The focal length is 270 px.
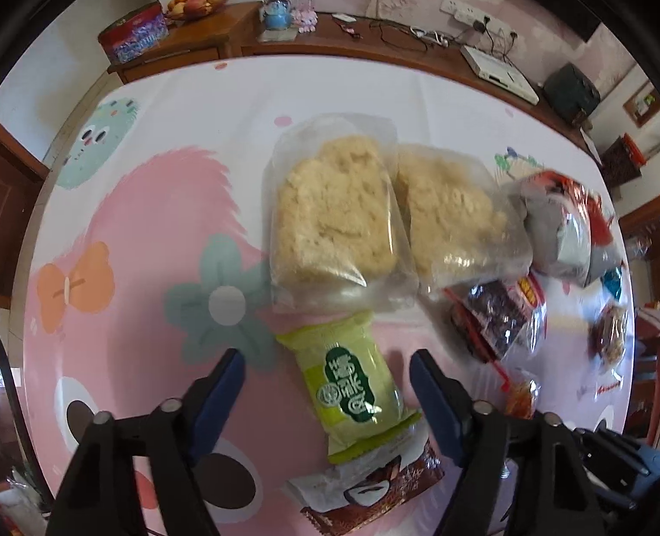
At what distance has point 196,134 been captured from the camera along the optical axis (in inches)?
5.98

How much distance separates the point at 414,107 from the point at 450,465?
0.244m

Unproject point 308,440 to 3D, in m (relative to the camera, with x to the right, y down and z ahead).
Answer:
(-0.010, 0.084, 0.109)

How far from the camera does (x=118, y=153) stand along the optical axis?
5.78 inches

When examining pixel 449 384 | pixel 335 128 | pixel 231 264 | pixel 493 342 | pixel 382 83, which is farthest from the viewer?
pixel 382 83

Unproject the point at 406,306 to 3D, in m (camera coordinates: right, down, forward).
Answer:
(0.038, 0.019, 0.129)

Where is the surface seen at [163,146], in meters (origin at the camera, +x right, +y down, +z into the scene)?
(-0.118, -0.090, 0.149)

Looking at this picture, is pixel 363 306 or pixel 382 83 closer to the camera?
pixel 363 306

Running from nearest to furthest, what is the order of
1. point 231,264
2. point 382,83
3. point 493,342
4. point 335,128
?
point 493,342 → point 231,264 → point 335,128 → point 382,83

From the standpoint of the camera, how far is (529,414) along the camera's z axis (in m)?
0.103

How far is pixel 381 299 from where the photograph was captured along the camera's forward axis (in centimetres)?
12.4

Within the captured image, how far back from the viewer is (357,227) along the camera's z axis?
4.31 inches

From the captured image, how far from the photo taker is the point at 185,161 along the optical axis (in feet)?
0.477

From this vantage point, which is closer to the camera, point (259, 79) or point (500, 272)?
point (500, 272)

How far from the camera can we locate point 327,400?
4.13 inches

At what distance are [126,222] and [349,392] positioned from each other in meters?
0.166

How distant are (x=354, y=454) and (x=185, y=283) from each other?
120 mm

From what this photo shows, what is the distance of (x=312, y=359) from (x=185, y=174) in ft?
0.442

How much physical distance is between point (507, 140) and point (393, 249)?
0.180 metres

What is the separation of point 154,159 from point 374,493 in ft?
0.793

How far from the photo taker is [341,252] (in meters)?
0.108

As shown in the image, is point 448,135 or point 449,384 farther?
point 448,135

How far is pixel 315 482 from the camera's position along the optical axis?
0.096 m
